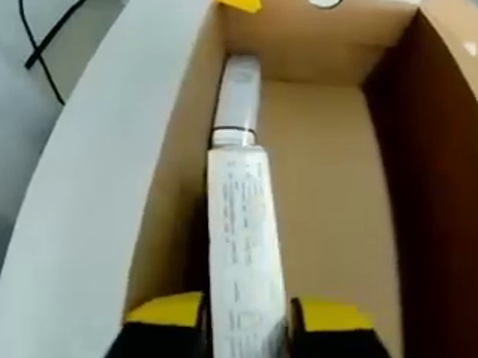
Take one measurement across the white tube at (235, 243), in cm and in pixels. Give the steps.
Actual size ≈ 2.5 cm
Edges: (209, 245), (277, 242)
Apparent size = sqrt((277 - 209)^2 + (245 - 242)^2) = 68 px
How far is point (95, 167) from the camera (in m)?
0.215
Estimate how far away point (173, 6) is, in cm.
36.1
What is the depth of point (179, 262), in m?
0.135
